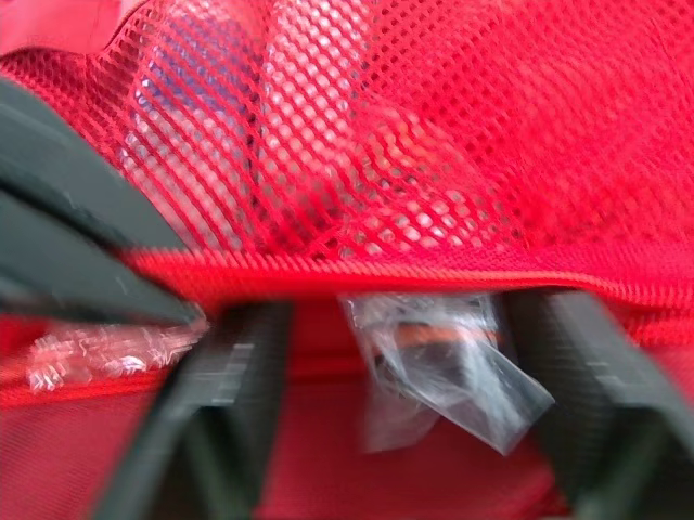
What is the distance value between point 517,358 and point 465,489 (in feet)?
0.090

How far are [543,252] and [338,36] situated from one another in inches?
3.22

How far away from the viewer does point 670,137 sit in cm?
9.8

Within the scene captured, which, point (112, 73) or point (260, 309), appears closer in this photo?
point (260, 309)

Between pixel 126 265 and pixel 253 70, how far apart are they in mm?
71

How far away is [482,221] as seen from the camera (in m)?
0.091

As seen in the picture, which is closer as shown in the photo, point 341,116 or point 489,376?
point 489,376

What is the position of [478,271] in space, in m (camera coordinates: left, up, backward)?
(-0.024, -0.002, -0.078)

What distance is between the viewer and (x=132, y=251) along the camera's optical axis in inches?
2.49

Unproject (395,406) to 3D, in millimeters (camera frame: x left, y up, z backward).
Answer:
(-9, -29, -82)

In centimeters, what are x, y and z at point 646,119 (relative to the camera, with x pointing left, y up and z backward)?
(-7.2, 3.4, -10.1)

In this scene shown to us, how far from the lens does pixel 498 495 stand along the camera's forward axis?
79 millimetres

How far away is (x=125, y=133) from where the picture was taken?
109 mm

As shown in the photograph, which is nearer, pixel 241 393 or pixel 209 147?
pixel 241 393

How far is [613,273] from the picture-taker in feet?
0.269

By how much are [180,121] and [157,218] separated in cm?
5.1

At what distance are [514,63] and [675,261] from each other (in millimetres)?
61

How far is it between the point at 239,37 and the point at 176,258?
81mm

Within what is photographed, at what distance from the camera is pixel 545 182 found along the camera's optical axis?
95 mm

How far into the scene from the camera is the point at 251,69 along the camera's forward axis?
11.4cm

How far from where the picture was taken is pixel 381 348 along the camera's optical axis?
3.17 inches
